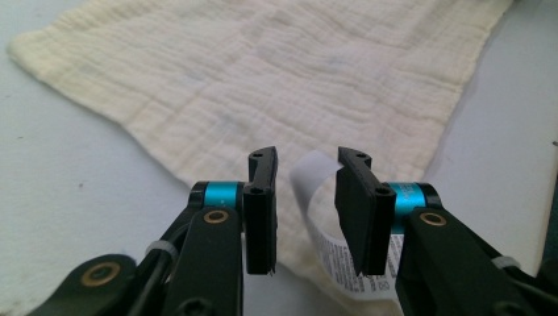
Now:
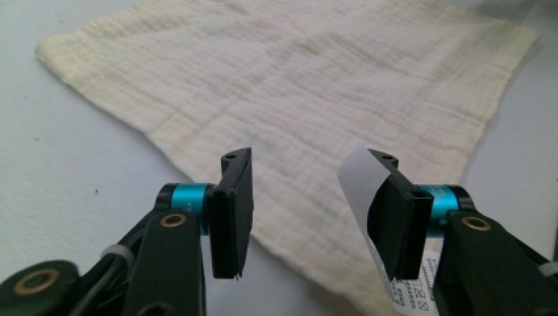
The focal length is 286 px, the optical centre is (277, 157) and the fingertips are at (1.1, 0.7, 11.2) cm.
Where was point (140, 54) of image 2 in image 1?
[112, 44]
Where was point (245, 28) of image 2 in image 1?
[217, 6]
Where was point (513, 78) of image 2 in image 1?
[492, 37]
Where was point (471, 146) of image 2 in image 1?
[448, 114]
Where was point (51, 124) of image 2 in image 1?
[30, 122]
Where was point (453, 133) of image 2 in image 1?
[428, 102]
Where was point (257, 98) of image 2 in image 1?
[231, 77]
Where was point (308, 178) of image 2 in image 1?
[282, 157]
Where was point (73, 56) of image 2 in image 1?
[45, 52]
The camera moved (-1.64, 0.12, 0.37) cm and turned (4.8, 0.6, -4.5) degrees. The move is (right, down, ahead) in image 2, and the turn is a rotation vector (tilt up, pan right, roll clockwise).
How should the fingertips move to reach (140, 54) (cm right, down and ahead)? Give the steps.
Match in image 1: (112, 44)
Lens distortion: small
Corrected for the turn = (112, 44) rotated by (-4.8, -0.6, 4.5) degrees = (121, 58)
Shift in x = 121 - 140 = -19 px
Pixels from centre = 121 - 277 = -156 px
Depth = (focal length * move right - pixels from centre * move ahead) / shift = (286 * (-1.64) - (-156) * 0.37) / (-19) = (-469.04 - (-57.72)) / (-19) = -411.32 / (-19) = 21.6 cm
Right of the camera: about -10.5 cm
Down from the camera: about -7.8 cm
Offset = (right, down, depth) - fingertips = (-10.5, -7.8, 21.6) - (1.1, 0.7, 11.2) = (-11.6, -8.5, 10.4) cm
Between the fingers? no
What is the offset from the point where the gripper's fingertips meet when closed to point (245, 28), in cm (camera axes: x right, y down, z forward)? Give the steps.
Match in image 1: (217, 6)
Lens distortion: small
Corrected for the turn = (217, 6) rotated by (-4.8, -0.6, 4.5) degrees = (227, 31)
Shift in x = 227 - 245 = -18 px
Pixels from centre = 227 - 277 = -50 px
Depth = (focal length * move right - pixels from centre * move ahead) / shift = (286 * (-1.64) - (-50) * 0.37) / (-18) = (-469.04 - (-18.5)) / (-18) = -450.54 / (-18) = 25.0 cm
Right of the camera = (x - centre x) * depth / focal length = (245 - 277) * 25.0 / 286 = -2.8 cm
Down from the camera = (y - centre y) * depth / focal length = (28 - 157) * 25.0 / 286 = -11.3 cm
Offset = (right, down, depth) - fingertips = (-2.8, -11.3, 25.0) - (1.1, 0.7, 11.2) = (-3.9, -12.0, 13.8) cm
Between the fingers? no
